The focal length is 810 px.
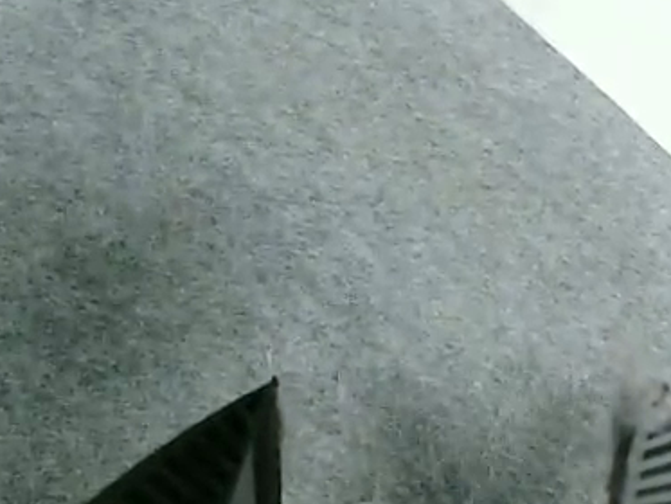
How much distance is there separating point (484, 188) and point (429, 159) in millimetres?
34

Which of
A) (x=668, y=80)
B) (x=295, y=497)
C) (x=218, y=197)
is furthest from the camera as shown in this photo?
(x=668, y=80)

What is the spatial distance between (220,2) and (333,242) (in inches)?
6.48

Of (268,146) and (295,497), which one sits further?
(268,146)

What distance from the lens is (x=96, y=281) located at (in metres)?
0.334

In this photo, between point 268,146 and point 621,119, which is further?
point 621,119

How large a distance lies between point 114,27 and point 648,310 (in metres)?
0.311

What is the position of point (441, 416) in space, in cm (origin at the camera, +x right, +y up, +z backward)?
(4.6, -7.1, -34.8)

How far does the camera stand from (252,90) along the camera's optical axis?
42.4 cm

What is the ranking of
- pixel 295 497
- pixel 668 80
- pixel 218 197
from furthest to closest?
pixel 668 80
pixel 218 197
pixel 295 497

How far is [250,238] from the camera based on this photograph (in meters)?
0.370

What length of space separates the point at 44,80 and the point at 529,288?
10.06 inches

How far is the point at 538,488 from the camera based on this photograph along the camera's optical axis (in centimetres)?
34.0

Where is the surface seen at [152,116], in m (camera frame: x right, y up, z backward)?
(-0.088, 0.065, -0.393)

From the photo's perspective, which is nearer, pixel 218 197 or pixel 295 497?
pixel 295 497

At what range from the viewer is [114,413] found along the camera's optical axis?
30.4cm

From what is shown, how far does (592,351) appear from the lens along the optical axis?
1.290ft

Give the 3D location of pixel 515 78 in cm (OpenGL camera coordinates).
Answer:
(10.9, 10.5, -49.7)

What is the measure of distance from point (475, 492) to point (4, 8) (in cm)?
31.9

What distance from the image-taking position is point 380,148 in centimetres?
42.9

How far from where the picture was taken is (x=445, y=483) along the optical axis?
12.96 inches

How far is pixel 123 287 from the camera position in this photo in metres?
0.336

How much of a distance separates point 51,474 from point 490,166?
0.277 m
